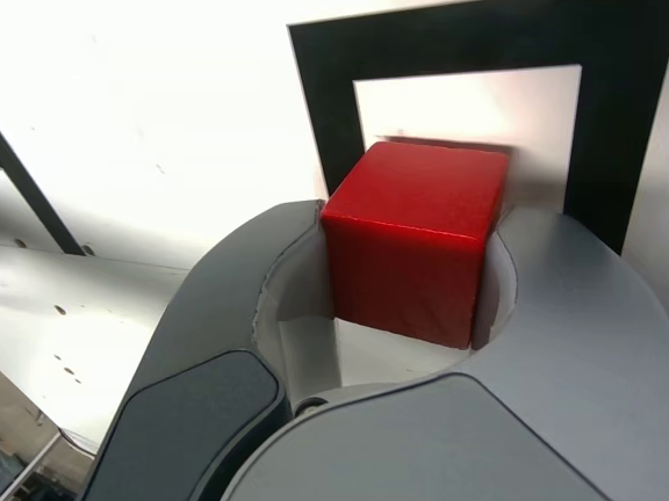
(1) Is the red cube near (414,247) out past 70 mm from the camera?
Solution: Yes
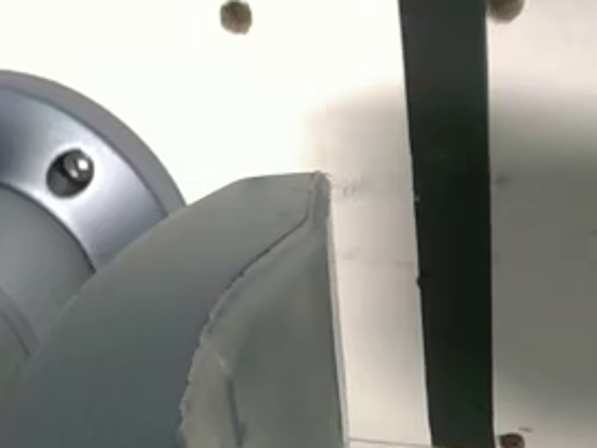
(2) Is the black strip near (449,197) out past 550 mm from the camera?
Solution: No
